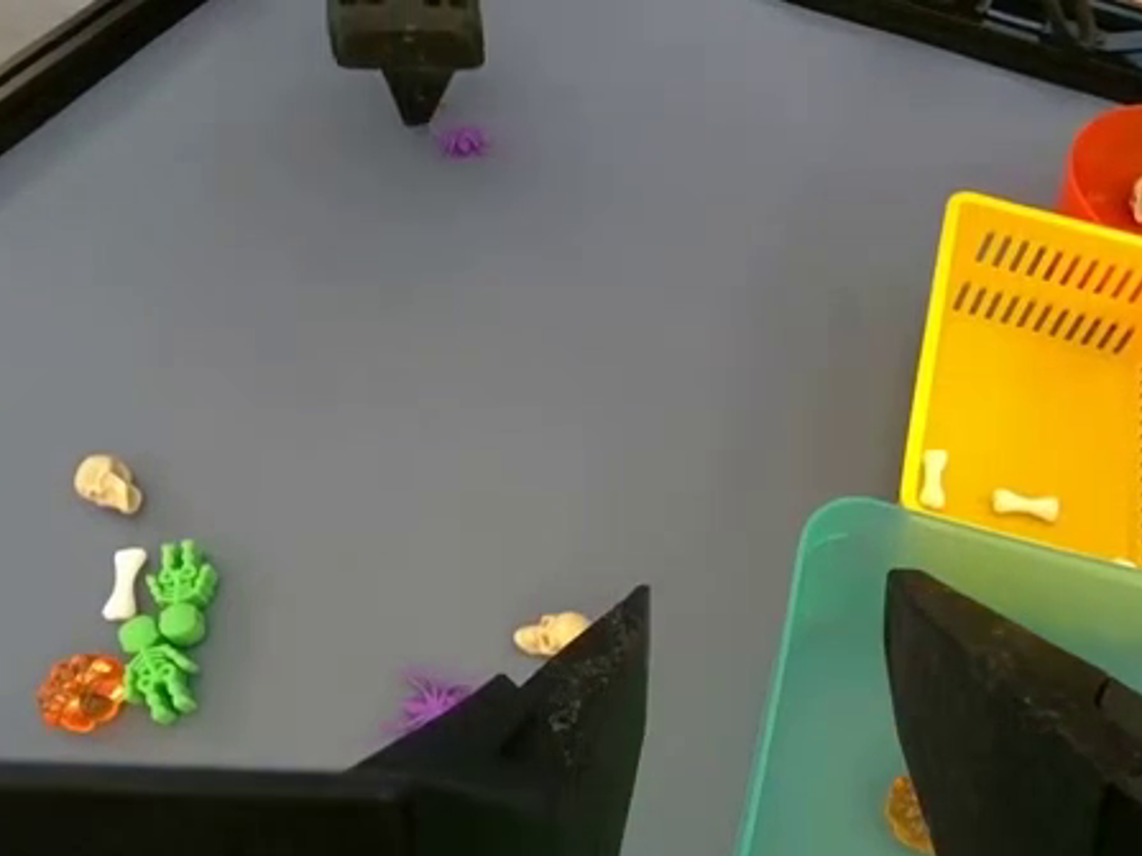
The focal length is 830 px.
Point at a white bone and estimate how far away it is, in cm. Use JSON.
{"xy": [129, 586], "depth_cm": 26.9}
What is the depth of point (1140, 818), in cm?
5.4
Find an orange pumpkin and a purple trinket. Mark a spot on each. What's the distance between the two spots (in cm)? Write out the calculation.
Orange pumpkin: pixel (77, 691), depth ≈ 24.8 cm
Purple trinket: pixel (463, 141), depth ≈ 39.7 cm
Difference in the image plane ≈ 23.9 cm
Depth difference = 39.7 - 24.8 = 14.9 cm
Total distance = sqrt(difference in the image plane^2 + depth difference^2) = sqrt(23.9^2 + 14.9^2) = 28.2 cm
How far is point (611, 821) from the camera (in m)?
0.081
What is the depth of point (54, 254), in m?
0.344
